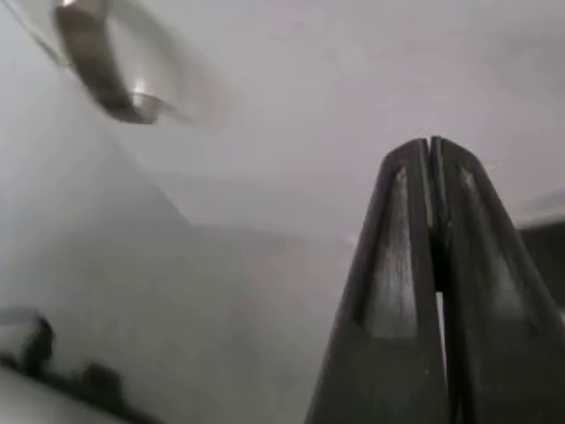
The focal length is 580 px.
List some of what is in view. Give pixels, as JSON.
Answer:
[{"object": "handle", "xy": [103, 47]}]

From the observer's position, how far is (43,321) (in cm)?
92.5

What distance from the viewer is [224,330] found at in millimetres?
905

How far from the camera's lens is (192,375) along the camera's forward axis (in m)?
0.903

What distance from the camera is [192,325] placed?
90.5 centimetres

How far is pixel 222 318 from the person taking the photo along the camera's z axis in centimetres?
90.4

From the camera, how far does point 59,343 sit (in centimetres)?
92.4

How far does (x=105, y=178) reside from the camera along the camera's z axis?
0.931 m
